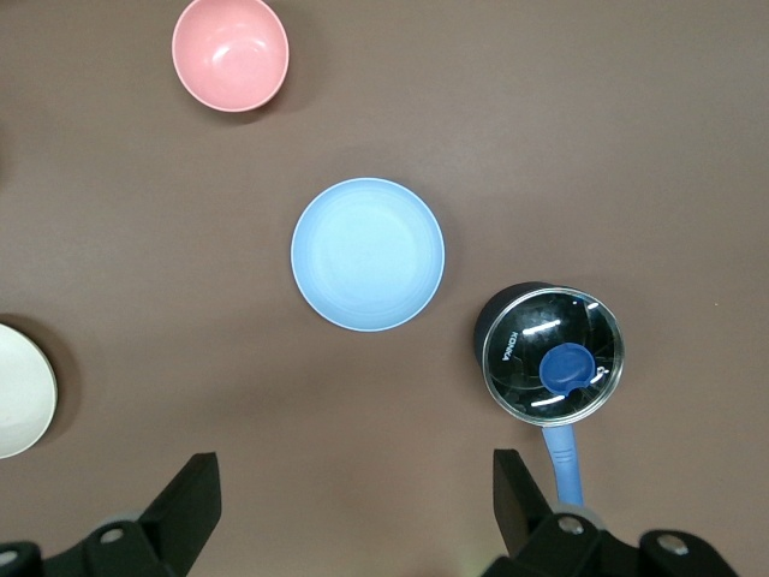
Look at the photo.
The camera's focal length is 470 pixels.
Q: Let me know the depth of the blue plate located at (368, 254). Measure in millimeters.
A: 628 mm.
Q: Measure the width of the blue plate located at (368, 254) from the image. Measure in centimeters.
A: 20.2 cm.
